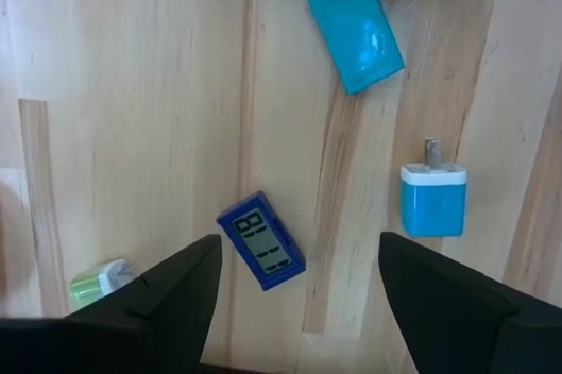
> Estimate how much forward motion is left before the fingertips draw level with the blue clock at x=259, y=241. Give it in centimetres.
11.0 centimetres.
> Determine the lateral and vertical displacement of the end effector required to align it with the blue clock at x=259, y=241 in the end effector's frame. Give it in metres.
0.018 metres left and 0.060 metres down.
